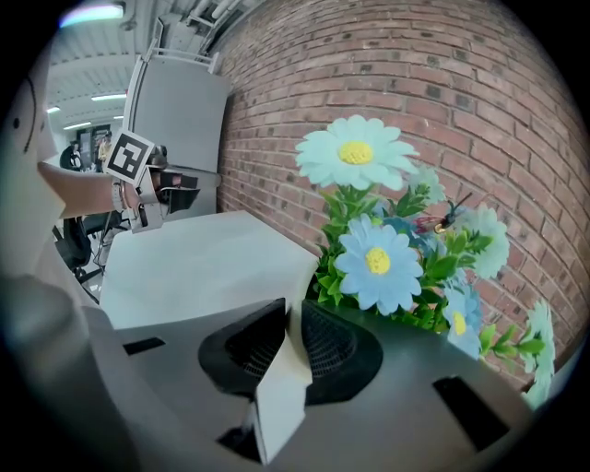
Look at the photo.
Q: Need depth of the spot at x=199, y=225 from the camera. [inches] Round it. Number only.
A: 20
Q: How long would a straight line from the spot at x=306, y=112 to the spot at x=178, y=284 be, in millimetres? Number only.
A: 646
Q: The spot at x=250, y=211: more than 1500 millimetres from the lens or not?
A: No
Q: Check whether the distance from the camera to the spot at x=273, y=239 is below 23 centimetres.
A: No
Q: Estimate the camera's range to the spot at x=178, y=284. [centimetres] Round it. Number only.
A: 26
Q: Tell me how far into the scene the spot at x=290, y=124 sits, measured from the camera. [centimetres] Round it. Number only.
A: 45
